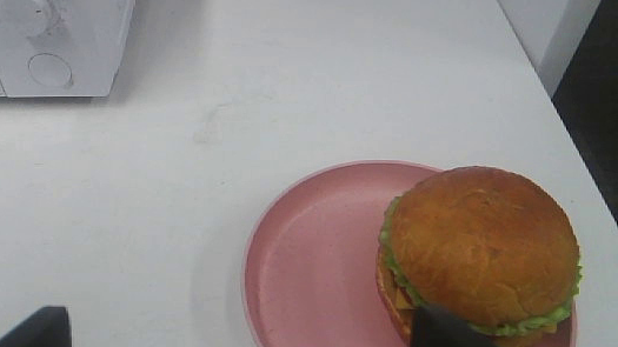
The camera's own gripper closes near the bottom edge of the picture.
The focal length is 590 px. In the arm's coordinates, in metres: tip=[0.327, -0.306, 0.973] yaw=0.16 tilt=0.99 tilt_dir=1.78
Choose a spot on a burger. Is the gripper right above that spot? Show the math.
Burger: pixel (479, 258)
Where the gripper would land: below the image
Error right in the image ≈ 0.114 m
Error up in the image ≈ 0.104 m
Image right, in the arm's axes = (cos(yaw), sin(yaw)) = (cos(0.16), sin(0.16)) = (0.987, 0.159)
Image up, in the arm's axes = (-sin(yaw), cos(yaw)) = (-0.159, 0.987)
Move = error right * image right + error up * image up = 0.114 * (0.987, 0.159) + 0.104 * (-0.159, 0.987) = (0.096, 0.121) m
New position = tip + move = (0.327, -0.306) + (0.096, 0.121) = (0.423, -0.185) m
Length of the move = sqrt(0.096^2 + 0.121^2) = 0.154 m
Lined up (within 0.02 m)? 0.154 >= 0.02, so no
